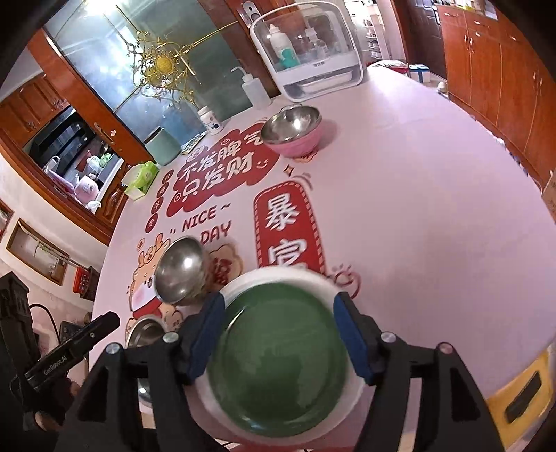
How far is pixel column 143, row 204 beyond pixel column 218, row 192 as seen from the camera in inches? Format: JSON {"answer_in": 6.8}
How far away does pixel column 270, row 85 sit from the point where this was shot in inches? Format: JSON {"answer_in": 24.2}
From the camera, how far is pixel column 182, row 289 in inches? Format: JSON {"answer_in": 11.7}
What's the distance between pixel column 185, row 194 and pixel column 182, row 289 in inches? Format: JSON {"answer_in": 11.8}
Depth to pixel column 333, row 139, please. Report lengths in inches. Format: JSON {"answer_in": 15.0}
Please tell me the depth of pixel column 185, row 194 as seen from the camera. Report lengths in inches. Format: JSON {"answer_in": 19.9}
